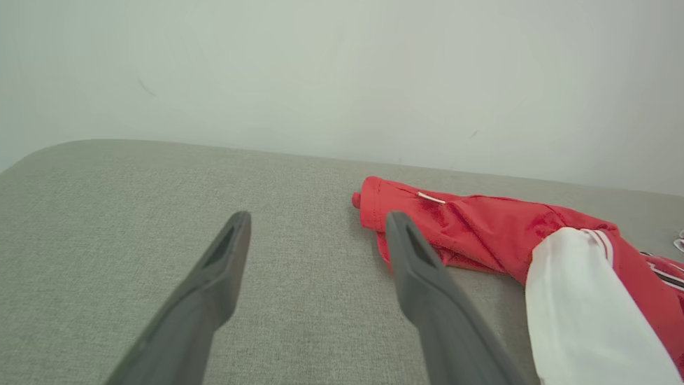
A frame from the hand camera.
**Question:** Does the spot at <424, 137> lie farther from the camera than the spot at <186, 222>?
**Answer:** Yes.

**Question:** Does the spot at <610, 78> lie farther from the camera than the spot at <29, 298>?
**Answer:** Yes.

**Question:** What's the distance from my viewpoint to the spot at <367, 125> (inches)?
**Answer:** 23.0 in.

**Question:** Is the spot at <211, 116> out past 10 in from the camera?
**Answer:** Yes.

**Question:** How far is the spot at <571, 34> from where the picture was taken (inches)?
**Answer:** 20.9 in.

